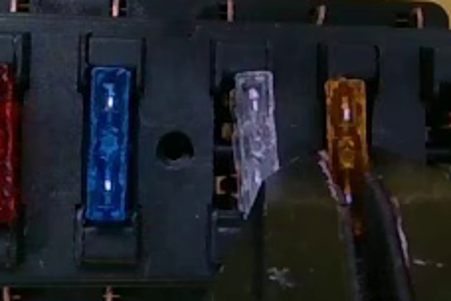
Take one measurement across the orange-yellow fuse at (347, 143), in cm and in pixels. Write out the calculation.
Physical size ≈ 1.6 cm
Opposite edges: (344, 77), (350, 196)
Apparent size = √((350 - 344)² + (196 - 77)²) = 119 px
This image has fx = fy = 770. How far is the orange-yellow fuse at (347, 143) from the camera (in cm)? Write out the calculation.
Depth = focal length × physical size / apparent size = 770 × 1.6 / 119 = 10.4 cm
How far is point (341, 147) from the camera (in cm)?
10.2
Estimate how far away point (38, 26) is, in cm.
10.3
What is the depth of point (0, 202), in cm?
9.6
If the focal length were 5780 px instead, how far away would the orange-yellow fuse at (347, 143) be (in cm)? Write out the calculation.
Depth = focal length × physical size / apparent size = 5780 × 1.6 / 119 = 77.7 cm
